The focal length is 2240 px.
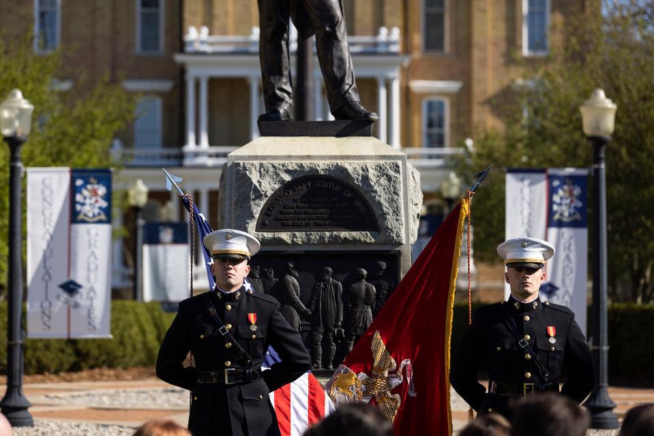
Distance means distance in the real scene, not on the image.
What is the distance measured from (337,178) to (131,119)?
143 feet

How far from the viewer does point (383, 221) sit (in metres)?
14.4

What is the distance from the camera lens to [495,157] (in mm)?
58088

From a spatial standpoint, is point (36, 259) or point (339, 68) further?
point (36, 259)

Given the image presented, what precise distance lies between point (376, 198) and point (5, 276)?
109 feet

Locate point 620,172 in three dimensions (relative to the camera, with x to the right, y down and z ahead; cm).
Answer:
(558, -87, 4256)

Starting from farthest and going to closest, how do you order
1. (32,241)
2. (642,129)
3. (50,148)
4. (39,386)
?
(50,148), (642,129), (39,386), (32,241)

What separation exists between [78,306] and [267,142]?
13949 millimetres

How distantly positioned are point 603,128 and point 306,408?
13.4 metres

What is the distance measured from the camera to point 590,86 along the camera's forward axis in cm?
4640

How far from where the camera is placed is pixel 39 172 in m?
28.0

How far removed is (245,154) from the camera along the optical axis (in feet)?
47.9

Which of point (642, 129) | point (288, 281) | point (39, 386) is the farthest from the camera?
point (642, 129)

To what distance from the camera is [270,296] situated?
11.9 m

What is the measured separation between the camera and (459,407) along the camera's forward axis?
28.2m

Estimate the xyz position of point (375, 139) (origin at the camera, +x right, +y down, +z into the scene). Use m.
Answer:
(0.32, -0.52, 14.94)

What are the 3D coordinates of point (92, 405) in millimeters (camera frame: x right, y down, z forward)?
(-3028, 2425, 28957)

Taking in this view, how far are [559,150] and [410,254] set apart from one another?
34.0m

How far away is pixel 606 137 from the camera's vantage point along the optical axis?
2595 centimetres

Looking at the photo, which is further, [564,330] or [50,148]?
[50,148]

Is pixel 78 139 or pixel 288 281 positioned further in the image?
pixel 78 139

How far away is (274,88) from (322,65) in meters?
0.49

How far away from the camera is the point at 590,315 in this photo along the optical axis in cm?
3820
